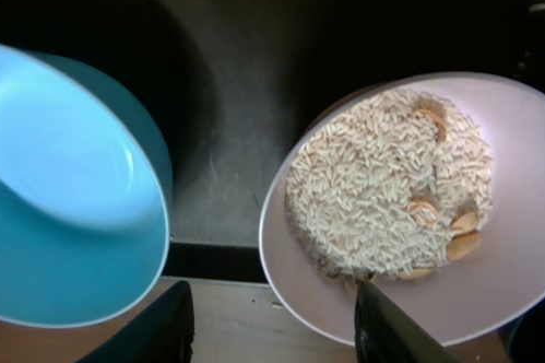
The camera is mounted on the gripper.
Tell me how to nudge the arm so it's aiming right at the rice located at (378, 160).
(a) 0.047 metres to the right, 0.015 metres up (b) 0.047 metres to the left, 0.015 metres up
a
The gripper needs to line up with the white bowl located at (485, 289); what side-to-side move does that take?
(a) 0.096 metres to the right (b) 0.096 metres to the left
a
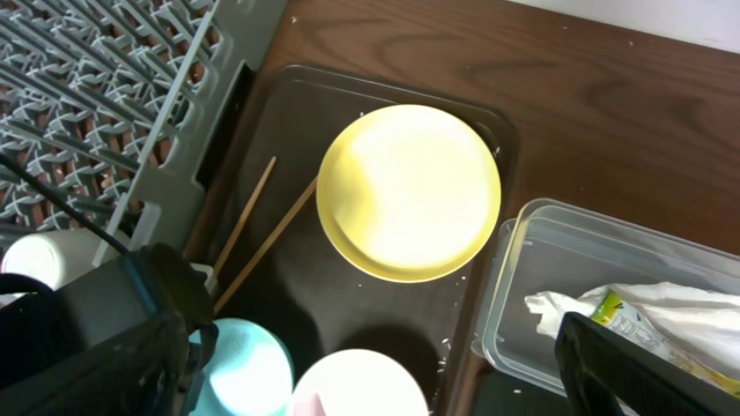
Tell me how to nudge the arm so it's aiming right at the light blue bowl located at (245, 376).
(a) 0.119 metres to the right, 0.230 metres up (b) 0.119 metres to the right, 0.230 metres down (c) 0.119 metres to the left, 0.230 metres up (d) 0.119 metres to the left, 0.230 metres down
d
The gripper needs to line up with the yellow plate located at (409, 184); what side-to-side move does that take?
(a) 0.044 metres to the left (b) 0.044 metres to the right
b
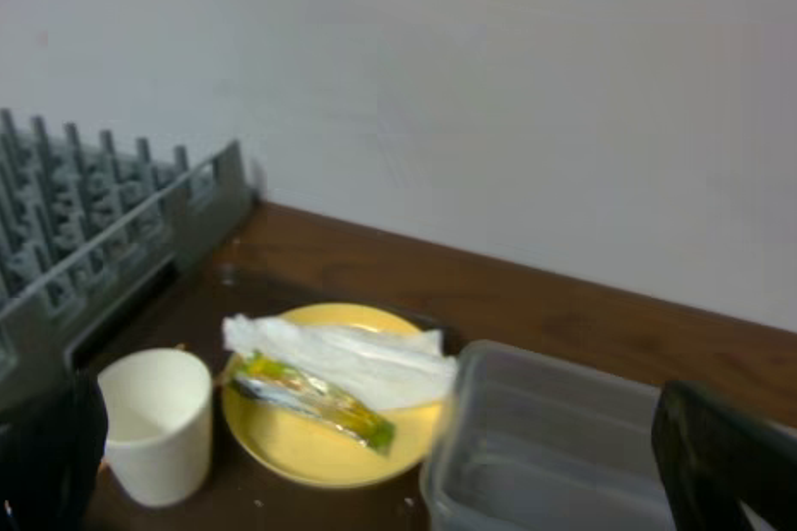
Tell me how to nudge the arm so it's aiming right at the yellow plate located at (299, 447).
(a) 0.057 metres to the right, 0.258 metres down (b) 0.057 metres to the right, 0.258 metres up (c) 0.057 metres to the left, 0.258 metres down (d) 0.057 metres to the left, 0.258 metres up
c
